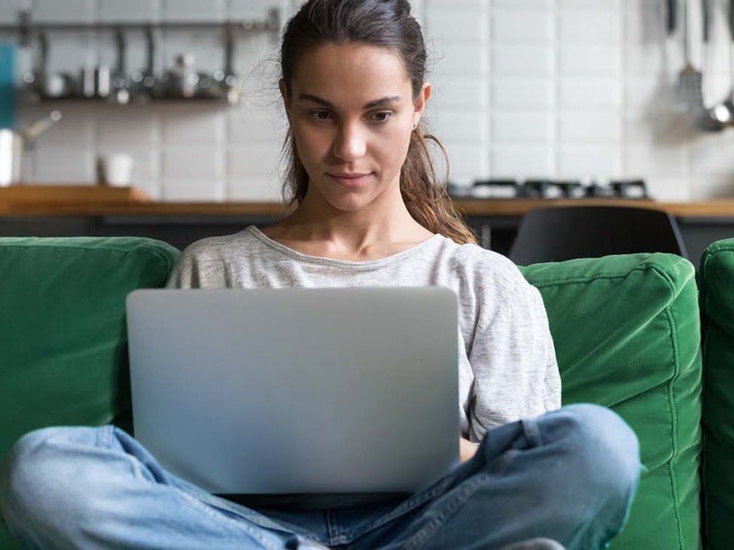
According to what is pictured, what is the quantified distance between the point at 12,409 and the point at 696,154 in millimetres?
3364

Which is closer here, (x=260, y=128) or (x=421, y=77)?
(x=421, y=77)

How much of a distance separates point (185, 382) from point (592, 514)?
45 centimetres

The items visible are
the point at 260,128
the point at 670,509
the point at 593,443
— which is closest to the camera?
the point at 593,443

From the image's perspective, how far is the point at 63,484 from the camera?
121 centimetres

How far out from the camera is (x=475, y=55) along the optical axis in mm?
4413

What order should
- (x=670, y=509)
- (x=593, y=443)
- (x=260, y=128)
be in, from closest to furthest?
(x=593, y=443) < (x=670, y=509) < (x=260, y=128)

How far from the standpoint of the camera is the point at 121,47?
4.41 meters

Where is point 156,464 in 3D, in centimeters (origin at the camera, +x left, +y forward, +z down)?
(22, 127, 20)

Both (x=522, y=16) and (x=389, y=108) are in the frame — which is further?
(x=522, y=16)

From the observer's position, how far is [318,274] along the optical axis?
162cm

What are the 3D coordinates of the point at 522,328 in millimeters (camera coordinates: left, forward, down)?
(-198, 1534, 68)

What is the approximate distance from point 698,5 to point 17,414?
351 centimetres

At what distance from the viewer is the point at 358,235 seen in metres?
1.71

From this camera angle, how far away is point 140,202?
380 cm

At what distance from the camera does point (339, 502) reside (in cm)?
138

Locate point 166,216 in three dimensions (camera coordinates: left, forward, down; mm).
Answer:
(627, 3787, -185)

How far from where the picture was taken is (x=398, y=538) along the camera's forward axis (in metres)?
1.33

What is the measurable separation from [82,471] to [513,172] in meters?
3.34

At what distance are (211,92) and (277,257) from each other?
2776mm

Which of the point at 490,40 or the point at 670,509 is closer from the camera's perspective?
the point at 670,509

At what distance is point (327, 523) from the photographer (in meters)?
1.40

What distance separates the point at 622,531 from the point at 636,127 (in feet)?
10.1
